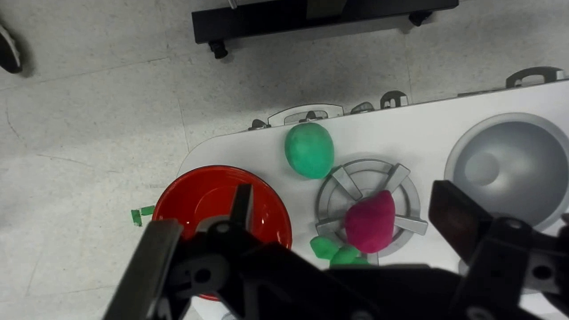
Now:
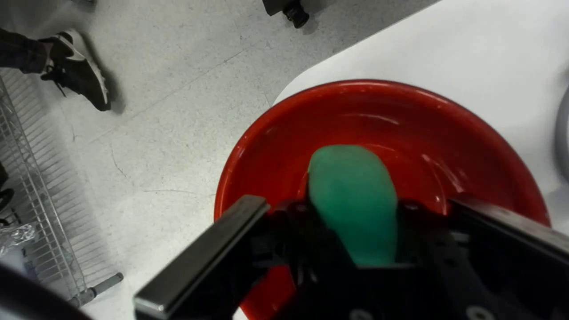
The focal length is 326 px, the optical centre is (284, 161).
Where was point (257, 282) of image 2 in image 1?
on the gripper
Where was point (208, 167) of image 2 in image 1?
[112, 146]
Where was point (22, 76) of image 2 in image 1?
out of view
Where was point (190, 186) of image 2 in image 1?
[90, 159]
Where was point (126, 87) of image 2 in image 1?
[38, 52]
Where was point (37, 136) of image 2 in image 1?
out of view
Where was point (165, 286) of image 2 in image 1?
on the gripper
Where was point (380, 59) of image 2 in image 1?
[255, 141]
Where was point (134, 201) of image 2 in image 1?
[24, 162]
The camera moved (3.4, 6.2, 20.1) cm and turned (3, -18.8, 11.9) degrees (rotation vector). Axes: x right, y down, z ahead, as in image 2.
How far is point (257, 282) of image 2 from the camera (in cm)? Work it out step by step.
In image 1: it moves with the camera, so can't triangulate
Depth ~ 11.8 cm
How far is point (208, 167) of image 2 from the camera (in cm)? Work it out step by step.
In image 1: (112, 146)
Lens distortion: small
Corrected for the turn = (112, 146) rotated by (-3, 18.8, -11.9) degrees = (234, 185)
Shift in x = 234 - 208 = 26 px
Pixels from centre = 234 - 284 = -50 px
Depth = (focal length * move right - pixels from centre * move ahead) / shift = (326 * 3.4 - (-50) * 20.1) / 26 = (1108.4 - (-1005)) / 26 = 2113.4 / 26 = 81.3 cm
